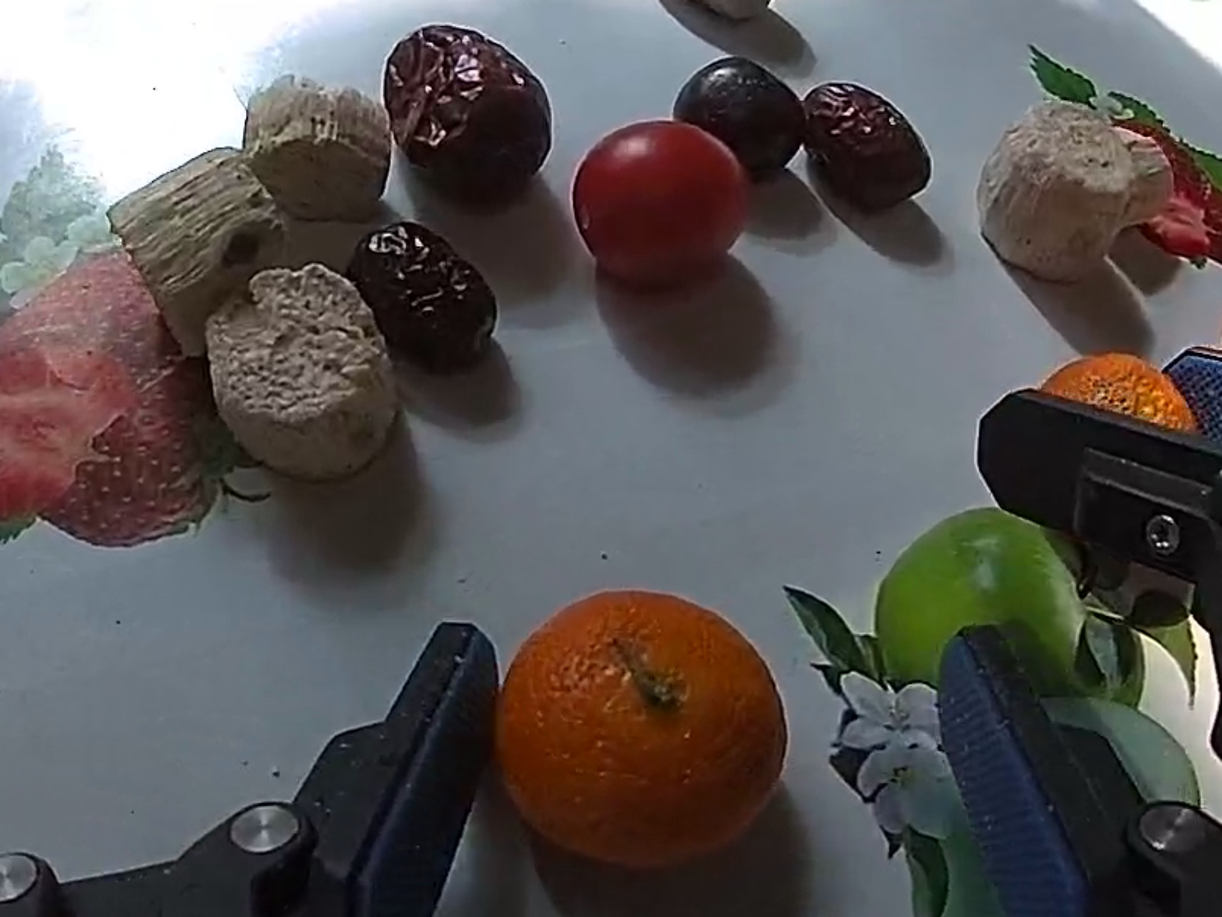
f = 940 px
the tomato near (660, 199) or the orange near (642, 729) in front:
the orange
